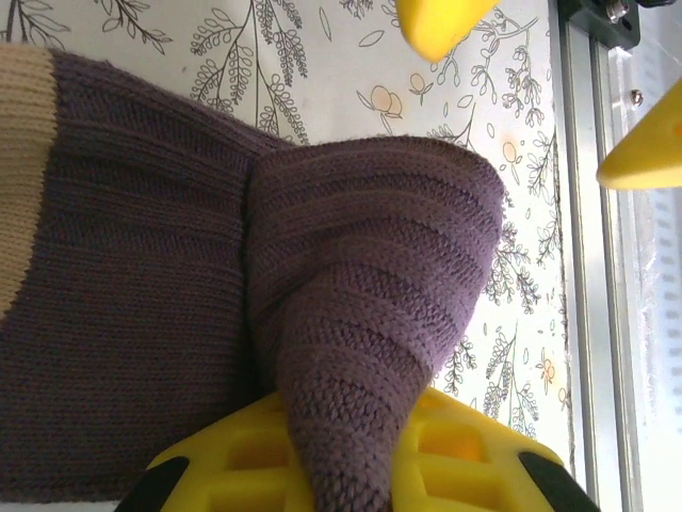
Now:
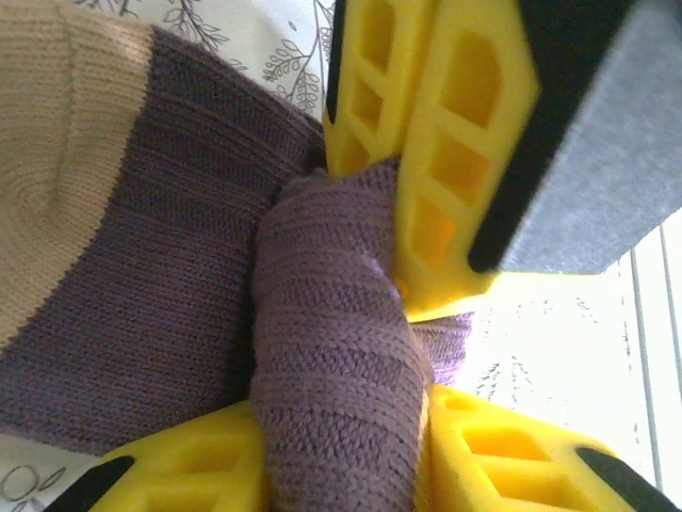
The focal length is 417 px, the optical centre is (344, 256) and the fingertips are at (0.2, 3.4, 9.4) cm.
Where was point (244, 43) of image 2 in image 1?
[169, 11]
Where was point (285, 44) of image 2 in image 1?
[215, 13]
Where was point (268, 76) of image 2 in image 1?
[195, 49]
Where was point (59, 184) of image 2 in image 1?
out of view
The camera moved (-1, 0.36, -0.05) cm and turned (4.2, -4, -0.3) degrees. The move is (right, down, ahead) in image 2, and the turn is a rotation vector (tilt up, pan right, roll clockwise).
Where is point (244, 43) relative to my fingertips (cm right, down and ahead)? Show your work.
Match in image 1: (169, 11)
Lens distortion: small
Corrected for the turn = (169, 11) rotated by (-4.2, 4, 0.3) degrees = (209, 55)
Disparity in x = 209 - 244 = -35 px
Pixels from centre = 209 - 344 = -135 px
Depth = (focal length · move right - pixels from centre · move ahead) / disparity = (417 · (-1) - (-135) · (-0.05)) / (-35) = (-417 - 6.75) / (-35) = -423.75 / (-35) = 12.1 cm
Right of the camera = (x - centre x) · depth / focal length = (244 - 344) · 12.1 / 417 = -2.9 cm
Down from the camera = (y - centre y) · depth / focal length = (43 - 256) · 12.1 / 417 = -6.2 cm
Offset = (right, down, depth) - fingertips = (-2.9, -6.2, 12.1) - (0.2, 3.4, 9.4) = (-3.1, -9.6, 2.7) cm
Would closing now pinch that exact spot? no
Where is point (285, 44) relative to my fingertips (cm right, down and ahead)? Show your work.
Match in image 1: (215, 13)
Lens distortion: small
Corrected for the turn = (215, 13) rotated by (-4.2, 4, 0.3) degrees = (252, 56)
Disparity in x = 252 - 285 = -33 px
Pixels from centre = 252 - 344 = -92 px
Depth = (focal length · move right - pixels from centre · move ahead) / disparity = (417 · (-1) - (-92) · (-0.05)) / (-33) = (-417 - 4.6) / (-33) = -421.6 / (-33) = 12.8 cm
Right of the camera = (x - centre x) · depth / focal length = (285 - 344) · 12.8 / 417 = -1.8 cm
Down from the camera = (y - centre y) · depth / focal length = (44 - 256) · 12.8 / 417 = -6.5 cm
Offset = (right, down, depth) - fingertips = (-1.8, -6.5, 12.8) - (0.2, 3.4, 9.4) = (-2.0, -9.9, 3.4) cm
Would closing now pinch that exact spot? no
